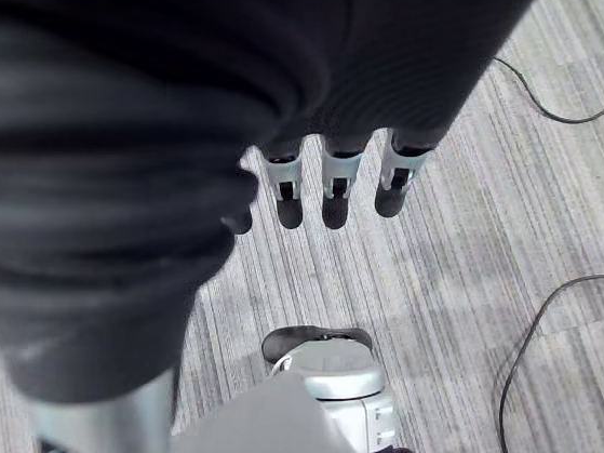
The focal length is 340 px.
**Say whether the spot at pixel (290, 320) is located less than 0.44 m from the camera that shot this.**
No

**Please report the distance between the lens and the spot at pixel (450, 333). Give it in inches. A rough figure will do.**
About 23 in

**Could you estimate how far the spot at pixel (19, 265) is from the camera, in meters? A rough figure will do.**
About 0.05 m

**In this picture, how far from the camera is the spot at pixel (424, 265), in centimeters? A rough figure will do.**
About 60 cm

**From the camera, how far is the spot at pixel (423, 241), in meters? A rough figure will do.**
About 0.61 m

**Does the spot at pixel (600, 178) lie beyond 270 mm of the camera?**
Yes

